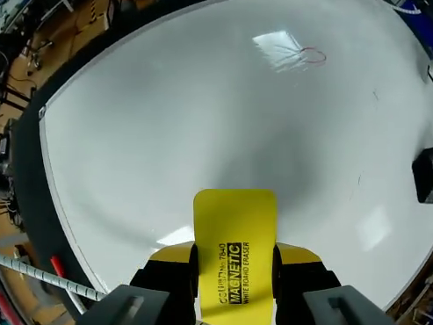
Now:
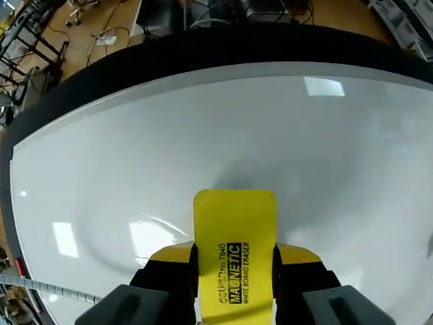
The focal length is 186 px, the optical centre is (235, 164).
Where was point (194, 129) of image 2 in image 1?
[264, 9]
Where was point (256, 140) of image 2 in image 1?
[297, 11]
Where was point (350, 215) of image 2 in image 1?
[358, 41]
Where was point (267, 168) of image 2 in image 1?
[308, 20]
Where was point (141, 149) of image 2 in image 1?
[238, 19]
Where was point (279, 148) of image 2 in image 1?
[308, 14]
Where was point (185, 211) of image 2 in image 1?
[282, 38]
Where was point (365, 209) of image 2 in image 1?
[364, 40]
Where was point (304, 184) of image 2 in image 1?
[328, 26]
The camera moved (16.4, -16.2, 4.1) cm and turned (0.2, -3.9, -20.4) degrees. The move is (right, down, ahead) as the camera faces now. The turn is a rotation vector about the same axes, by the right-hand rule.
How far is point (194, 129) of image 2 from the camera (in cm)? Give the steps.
In image 1: (264, 9)
Lens distortion: too large to triangulate
Estimated depth ≈ 14.8 cm
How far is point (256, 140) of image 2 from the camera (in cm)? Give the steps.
In image 1: (297, 11)
Lens distortion: too large to triangulate
Estimated depth ≈ 14.8 cm
